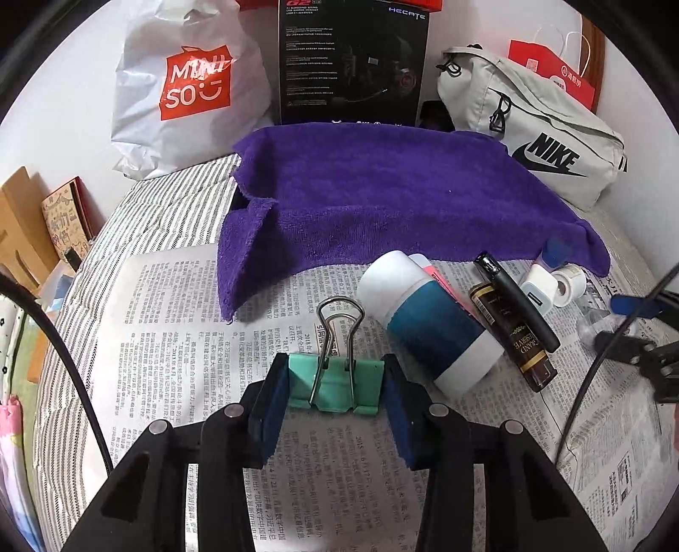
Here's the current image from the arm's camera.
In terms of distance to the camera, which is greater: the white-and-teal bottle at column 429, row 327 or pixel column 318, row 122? Pixel column 318, row 122
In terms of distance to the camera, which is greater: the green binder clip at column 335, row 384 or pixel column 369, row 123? Pixel column 369, row 123
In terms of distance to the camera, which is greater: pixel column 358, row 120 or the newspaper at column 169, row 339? Pixel column 358, row 120
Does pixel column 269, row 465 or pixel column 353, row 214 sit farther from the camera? Pixel column 353, row 214
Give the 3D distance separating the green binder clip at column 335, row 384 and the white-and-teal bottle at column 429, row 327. 47 mm
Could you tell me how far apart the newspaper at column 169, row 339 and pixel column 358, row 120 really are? 369 mm
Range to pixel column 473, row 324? 102 mm
